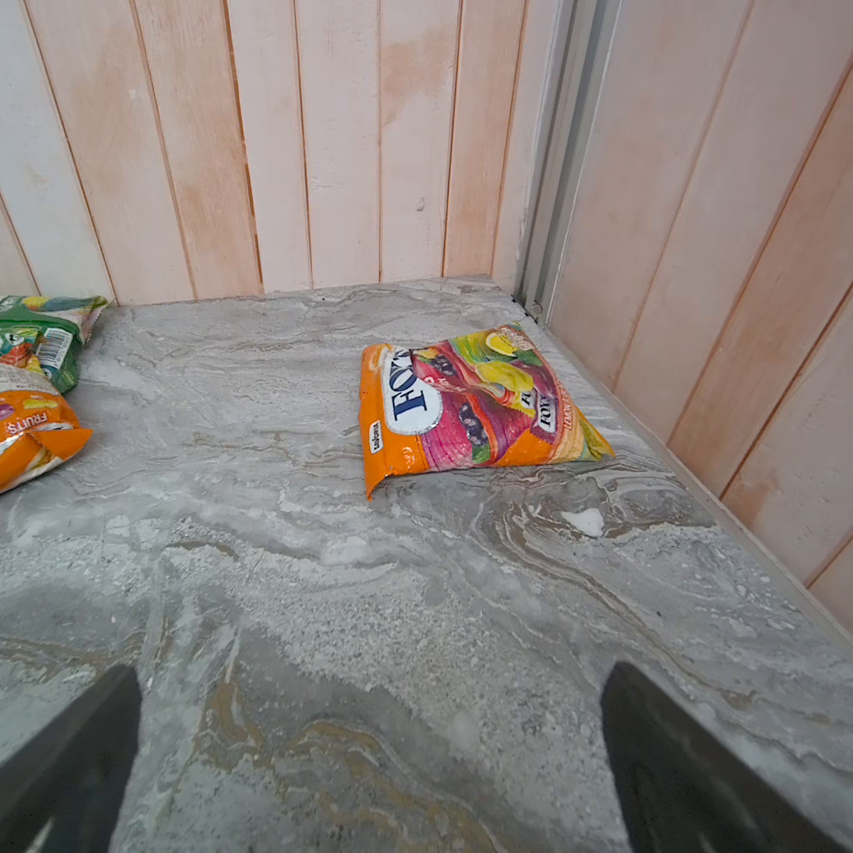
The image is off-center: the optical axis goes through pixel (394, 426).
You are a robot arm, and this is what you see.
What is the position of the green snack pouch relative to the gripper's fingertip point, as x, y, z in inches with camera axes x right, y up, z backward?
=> (-9.7, 4.4, -9.8)
